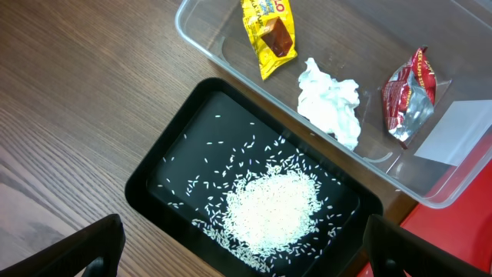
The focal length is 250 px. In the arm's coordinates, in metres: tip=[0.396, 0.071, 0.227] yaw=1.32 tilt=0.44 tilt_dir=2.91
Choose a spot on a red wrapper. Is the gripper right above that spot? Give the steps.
Red wrapper: at (409, 88)
Going straight down, the gripper lands at: (247, 161)
Offset right in the image ≈ 0.180 m
Offset up in the image ≈ 0.090 m
Image right, in the arm's axes = (cos(yaw), sin(yaw)) = (cos(1.32), sin(1.32)) = (0.248, 0.969)
Image up, in the arm's axes = (-sin(yaw), cos(yaw)) = (-0.969, 0.248)
Move = offset right · image right + offset up · image up = 0.180 · (0.248, 0.969) + 0.090 · (-0.969, 0.248) = (-0.043, 0.197) m
Goal = tip + move = (0.396, 0.071) + (-0.043, 0.197) = (0.353, 0.268) m
Length of the move = √((-0.043)² + 0.197²) = 0.202 m
Lined up (within 0.02 m)? 0.202 ≥ 0.02, so no
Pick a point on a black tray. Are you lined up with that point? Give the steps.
Black tray: at (173, 165)
Going straight down, the gripper lands at: (247, 161)
Offset right in the image ≈ -0.099 m
Offset up in the image ≈ -0.006 m
Image right, in the arm's axes = (cos(yaw), sin(yaw)) = (cos(1.32), sin(1.32)) = (0.248, 0.969)
Image up, in the arm's axes = (-sin(yaw), cos(yaw)) = (-0.969, 0.248)
Move = offset right · image right + offset up · image up = -0.099 · (0.248, 0.969) + (-0.006) · (-0.969, 0.248) = (-0.019, -0.097) m
Goal = tip + move = (0.396, 0.071) + (-0.019, -0.097) = (0.377, -0.026) m
Length of the move = √((-0.019)² + (-0.097)²) = 0.099 m
Lined up (within 0.02 m)? 0.099 ≥ 0.02, so no
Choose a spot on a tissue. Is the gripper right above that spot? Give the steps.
Tissue: at (328, 97)
Going straight down, the gripper lands at: (247, 161)
Offset right in the image ≈ 0.096 m
Offset up in the image ≈ 0.081 m
Image right, in the arm's axes = (cos(yaw), sin(yaw)) = (cos(1.32), sin(1.32)) = (0.248, 0.969)
Image up, in the arm's axes = (-sin(yaw), cos(yaw)) = (-0.969, 0.248)
Move = offset right · image right + offset up · image up = 0.096 · (0.248, 0.969) + 0.081 · (-0.969, 0.248) = (-0.055, 0.113) m
Goal = tip + move = (0.396, 0.071) + (-0.055, 0.113) = (0.341, 0.184) m
Length of the move = √((-0.055)² + 0.113²) = 0.126 m
Lined up (within 0.02 m)? 0.126 ≥ 0.02, so no
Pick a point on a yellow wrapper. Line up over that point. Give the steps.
Yellow wrapper: at (262, 11)
Going straight down, the gripper lands at: (247, 161)
Offset right in the image ≈ 0.015 m
Offset up in the image ≈ 0.170 m
Image right, in the arm's axes = (cos(yaw), sin(yaw)) = (cos(1.32), sin(1.32)) = (0.248, 0.969)
Image up, in the arm's axes = (-sin(yaw), cos(yaw)) = (-0.969, 0.248)
Move = offset right · image right + offset up · image up = 0.015 · (0.248, 0.969) + 0.170 · (-0.969, 0.248) = (-0.161, 0.057) m
Goal = tip + move = (0.396, 0.071) + (-0.161, 0.057) = (0.235, 0.128) m
Length of the move = √((-0.161)² + 0.057²) = 0.171 m
Lined up before moving (within 0.02 m)? 0.171 ≥ 0.02, so no
